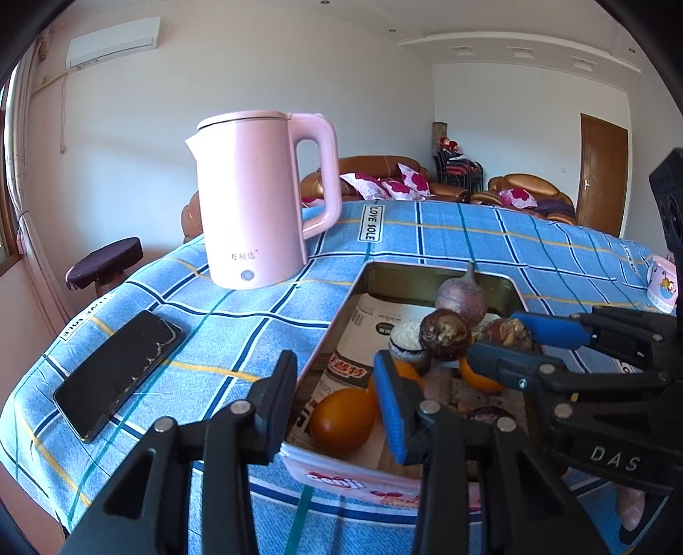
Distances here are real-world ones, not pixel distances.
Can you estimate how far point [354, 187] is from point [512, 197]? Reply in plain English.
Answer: Around 2.10 meters, point to point.
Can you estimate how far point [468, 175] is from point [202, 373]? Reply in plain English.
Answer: Around 4.03 meters, point to point.
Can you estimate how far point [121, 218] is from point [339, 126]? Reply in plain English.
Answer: Around 2.36 meters, point to point.
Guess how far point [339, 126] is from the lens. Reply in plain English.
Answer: About 2.49 meters from the camera.
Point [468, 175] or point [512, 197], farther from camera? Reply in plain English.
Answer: Point [468, 175], it's more distant.
